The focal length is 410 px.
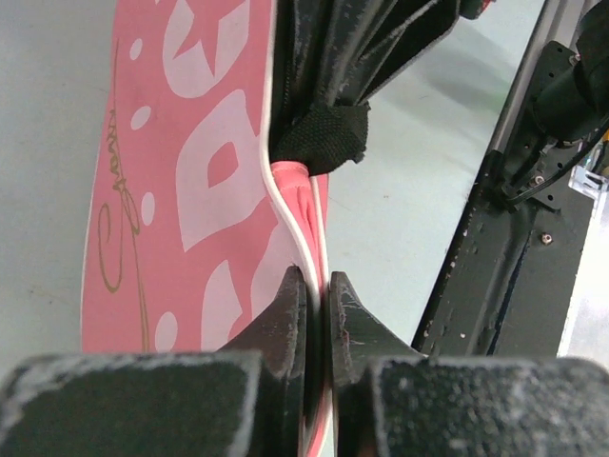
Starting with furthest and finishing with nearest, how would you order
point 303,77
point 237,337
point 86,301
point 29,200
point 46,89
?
point 46,89 → point 29,200 → point 86,301 → point 303,77 → point 237,337

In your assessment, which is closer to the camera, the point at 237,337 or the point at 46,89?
the point at 237,337

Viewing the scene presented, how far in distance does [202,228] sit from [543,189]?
1.100 ft

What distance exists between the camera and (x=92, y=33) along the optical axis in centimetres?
36.1

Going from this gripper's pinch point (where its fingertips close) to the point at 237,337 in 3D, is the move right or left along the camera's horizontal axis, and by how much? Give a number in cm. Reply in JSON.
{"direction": "left", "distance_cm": 2.1}

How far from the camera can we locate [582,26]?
12.72 inches

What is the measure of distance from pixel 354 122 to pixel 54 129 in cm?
28.4

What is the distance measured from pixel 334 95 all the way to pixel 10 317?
0.28 metres

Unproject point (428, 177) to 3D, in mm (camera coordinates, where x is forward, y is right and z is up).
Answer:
(378, 117, 48)

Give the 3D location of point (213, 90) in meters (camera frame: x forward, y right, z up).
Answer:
(0.210, -0.046, 0.070)

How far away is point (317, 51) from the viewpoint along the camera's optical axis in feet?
0.47

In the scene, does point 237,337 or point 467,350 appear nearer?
point 237,337

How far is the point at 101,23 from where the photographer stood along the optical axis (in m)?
0.36

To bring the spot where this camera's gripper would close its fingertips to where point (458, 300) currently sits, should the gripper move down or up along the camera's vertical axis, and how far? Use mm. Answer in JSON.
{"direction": "down", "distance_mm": 44}

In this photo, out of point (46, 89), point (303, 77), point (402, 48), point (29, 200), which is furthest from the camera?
point (46, 89)

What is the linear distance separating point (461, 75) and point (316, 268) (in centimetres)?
37.8

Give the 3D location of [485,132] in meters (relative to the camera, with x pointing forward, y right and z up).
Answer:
(0.404, 0.185, 0.097)

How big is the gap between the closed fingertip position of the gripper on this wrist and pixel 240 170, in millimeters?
65

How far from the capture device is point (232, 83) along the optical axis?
20.0 centimetres

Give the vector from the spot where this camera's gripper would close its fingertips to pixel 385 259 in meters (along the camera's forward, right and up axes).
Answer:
(0.199, 0.063, -0.009)

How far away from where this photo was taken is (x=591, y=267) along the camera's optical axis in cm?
37.8

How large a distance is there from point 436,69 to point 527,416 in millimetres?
441

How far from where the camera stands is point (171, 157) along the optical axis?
8.93 inches

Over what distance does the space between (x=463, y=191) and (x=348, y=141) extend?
273 millimetres

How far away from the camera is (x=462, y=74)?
0.42 meters

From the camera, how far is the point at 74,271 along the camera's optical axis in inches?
11.98
